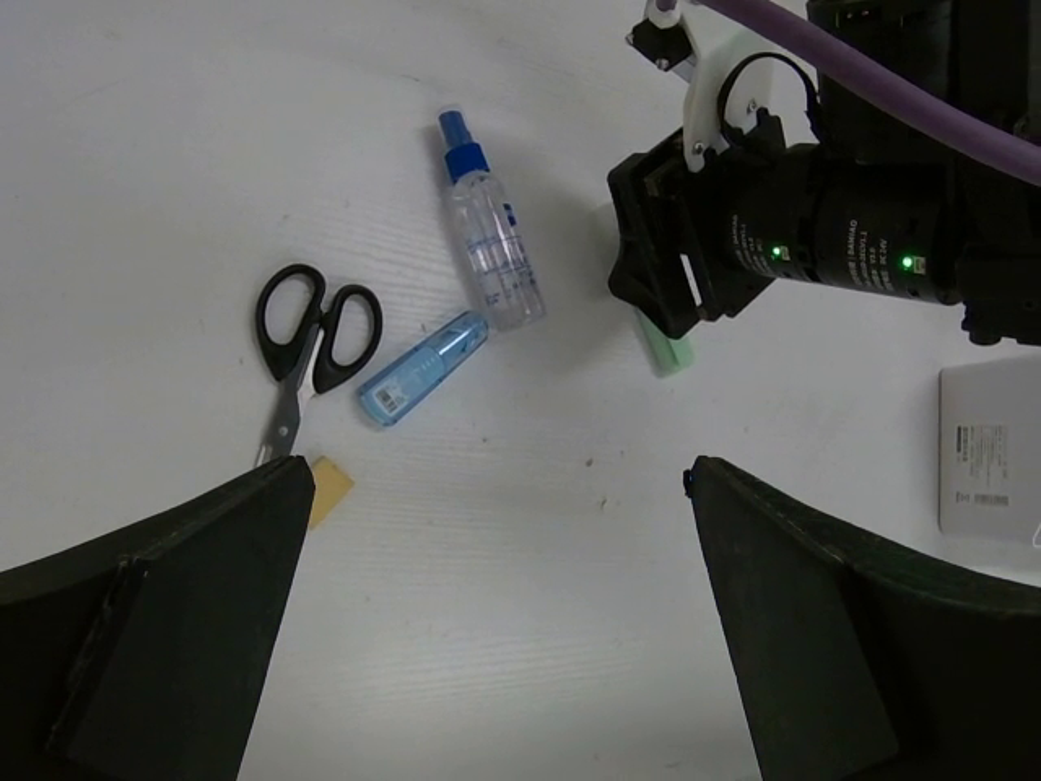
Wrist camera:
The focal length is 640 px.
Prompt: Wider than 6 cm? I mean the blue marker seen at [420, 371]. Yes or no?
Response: No

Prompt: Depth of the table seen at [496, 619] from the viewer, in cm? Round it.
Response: 36 cm

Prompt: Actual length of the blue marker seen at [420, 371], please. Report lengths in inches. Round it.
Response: 3 in

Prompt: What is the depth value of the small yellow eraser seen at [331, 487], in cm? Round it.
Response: 32 cm

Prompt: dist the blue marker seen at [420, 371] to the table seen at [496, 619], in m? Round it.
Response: 0.15 m

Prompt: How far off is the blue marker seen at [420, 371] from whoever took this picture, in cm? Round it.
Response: 34 cm

